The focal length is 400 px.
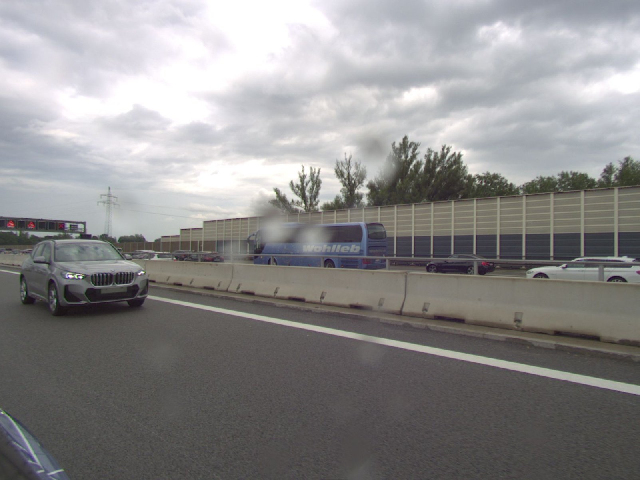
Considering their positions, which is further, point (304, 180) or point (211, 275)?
point (304, 180)

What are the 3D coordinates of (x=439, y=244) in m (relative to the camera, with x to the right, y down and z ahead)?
(10.87, 0.38, 35.70)

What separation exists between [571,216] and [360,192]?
37738 mm

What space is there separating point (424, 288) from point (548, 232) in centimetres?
2677

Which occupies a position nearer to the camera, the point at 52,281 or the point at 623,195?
the point at 52,281

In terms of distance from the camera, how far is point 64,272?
36.0 ft

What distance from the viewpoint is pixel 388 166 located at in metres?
70.0

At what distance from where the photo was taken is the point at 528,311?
6200 millimetres

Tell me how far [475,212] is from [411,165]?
29.0m

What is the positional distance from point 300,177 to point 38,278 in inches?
2565

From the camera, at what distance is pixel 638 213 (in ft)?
84.2

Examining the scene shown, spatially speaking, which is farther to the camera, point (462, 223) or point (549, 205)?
point (462, 223)

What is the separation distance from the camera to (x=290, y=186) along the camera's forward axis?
238 feet

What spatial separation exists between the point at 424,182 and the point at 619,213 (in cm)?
3917

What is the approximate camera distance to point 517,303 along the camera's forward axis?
6.35m

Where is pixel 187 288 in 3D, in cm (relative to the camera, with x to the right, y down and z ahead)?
(-431, 153, 1329)

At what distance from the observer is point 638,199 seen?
25.7 meters

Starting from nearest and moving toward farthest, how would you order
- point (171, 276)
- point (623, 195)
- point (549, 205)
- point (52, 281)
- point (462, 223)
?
point (52, 281) → point (171, 276) → point (623, 195) → point (549, 205) → point (462, 223)

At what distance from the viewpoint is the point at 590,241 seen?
90.4ft

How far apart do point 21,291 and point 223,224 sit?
4972 cm

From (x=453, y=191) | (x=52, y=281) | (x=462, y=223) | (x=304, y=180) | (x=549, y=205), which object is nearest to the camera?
(x=52, y=281)

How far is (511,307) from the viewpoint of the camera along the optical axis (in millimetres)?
6416

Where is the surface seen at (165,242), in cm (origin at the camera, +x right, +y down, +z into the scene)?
(-2811, 40, 7426)
